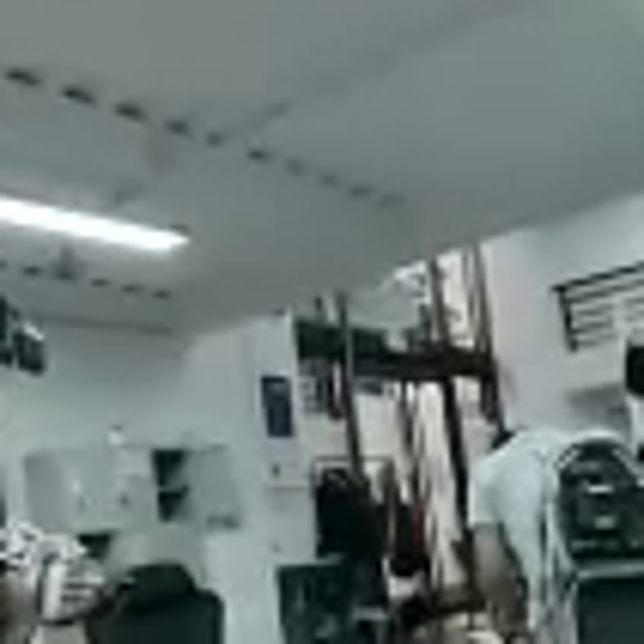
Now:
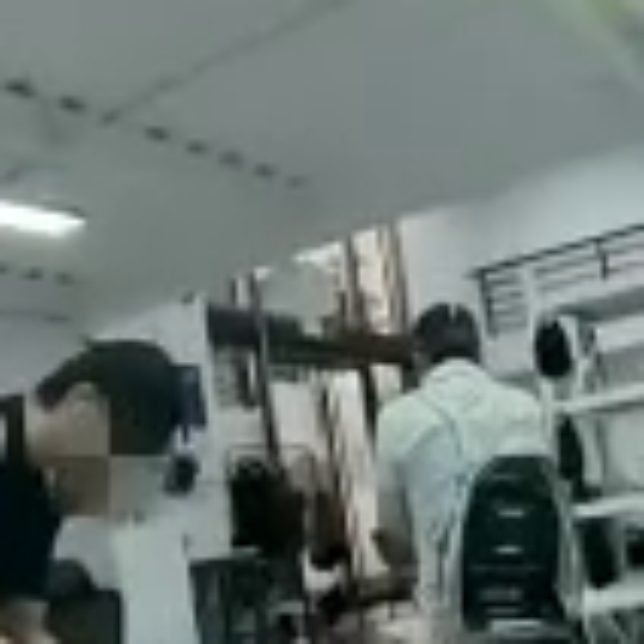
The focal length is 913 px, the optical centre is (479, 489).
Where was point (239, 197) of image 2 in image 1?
[337, 216]
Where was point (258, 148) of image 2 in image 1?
[354, 170]
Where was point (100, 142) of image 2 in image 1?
[204, 164]
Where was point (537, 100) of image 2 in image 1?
[630, 126]
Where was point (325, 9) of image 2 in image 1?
[425, 38]
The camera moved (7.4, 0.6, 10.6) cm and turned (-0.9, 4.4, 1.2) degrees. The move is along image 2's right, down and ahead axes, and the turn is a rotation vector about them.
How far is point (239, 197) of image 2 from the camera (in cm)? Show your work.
In image 1: (337, 216)
Lens distortion: too large to triangulate
Depth by eye: about 456.9 cm
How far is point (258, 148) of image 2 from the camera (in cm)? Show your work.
In image 1: (354, 170)
Lens distortion: too large to triangulate
Depth by eye: about 420.1 cm
